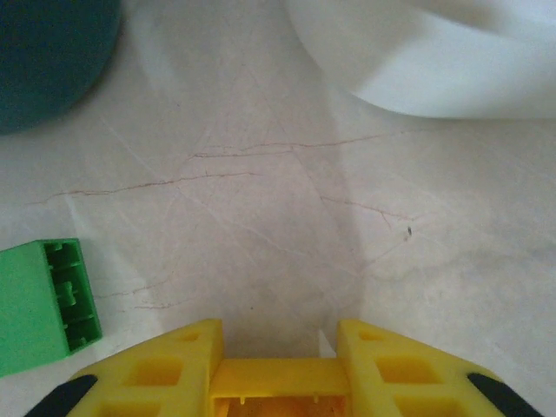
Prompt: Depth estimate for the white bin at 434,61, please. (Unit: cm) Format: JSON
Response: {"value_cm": 5.5}

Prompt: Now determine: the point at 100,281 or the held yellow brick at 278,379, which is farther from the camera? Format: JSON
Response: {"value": "point at 100,281"}

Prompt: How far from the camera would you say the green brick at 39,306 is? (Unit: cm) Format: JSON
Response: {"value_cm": 8.7}

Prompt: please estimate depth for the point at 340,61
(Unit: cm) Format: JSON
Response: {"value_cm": 7.9}

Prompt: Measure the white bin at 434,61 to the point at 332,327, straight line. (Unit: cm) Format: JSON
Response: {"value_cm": 7.1}

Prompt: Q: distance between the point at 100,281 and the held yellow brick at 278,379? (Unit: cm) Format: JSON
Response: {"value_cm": 6.1}

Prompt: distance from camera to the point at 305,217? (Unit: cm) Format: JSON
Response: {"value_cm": 9.9}

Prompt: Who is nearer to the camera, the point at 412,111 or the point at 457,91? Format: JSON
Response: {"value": "point at 457,91"}

